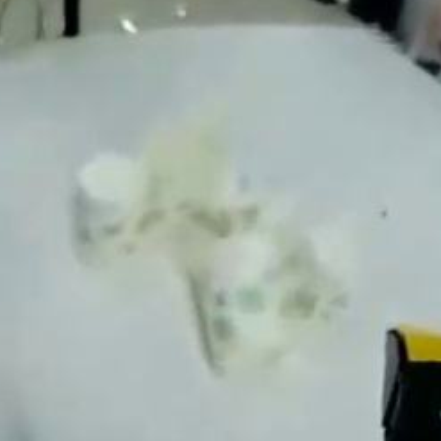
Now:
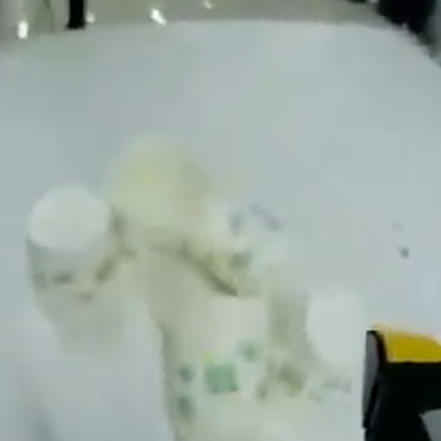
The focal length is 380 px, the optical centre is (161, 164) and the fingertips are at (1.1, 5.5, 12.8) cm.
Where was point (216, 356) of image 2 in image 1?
[245, 284]
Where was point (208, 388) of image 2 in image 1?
[239, 309]
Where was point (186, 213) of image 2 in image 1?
[205, 178]
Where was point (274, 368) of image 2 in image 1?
[290, 295]
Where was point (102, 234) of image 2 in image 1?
[142, 194]
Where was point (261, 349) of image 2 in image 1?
[278, 278]
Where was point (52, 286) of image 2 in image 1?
[102, 239]
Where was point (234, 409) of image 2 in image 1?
[262, 325]
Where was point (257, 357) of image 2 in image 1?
[276, 284]
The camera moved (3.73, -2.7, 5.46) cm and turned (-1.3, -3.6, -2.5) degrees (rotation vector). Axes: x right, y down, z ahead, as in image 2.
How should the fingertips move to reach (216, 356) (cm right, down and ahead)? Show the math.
Match in image 1: (245, 284)
Lens distortion: too large to triangulate
Depth ≈ 18.5 cm
Right of the camera ≈ 3.0 cm
Down from the camera ≈ 10.4 cm
Offset = (right, down, depth) - fingertips = (3.0, 10.4, 18.5) - (1.1, 5.5, 12.8) = (1.9, 4.9, 5.7) cm
If I closed now, would that point be between the fingertips? no
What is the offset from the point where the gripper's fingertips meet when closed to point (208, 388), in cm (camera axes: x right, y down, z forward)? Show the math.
Match in image 1: (239, 309)
Lens distortion: too large to triangulate
Depth ≈ 17.6 cm
Right of the camera ≈ 2.5 cm
Down from the camera ≈ 11.9 cm
Offset = (right, down, depth) - fingertips = (2.5, 11.9, 17.6) - (1.1, 5.5, 12.8) = (1.4, 6.4, 4.8) cm
If I closed now, would that point be between the fingertips? no
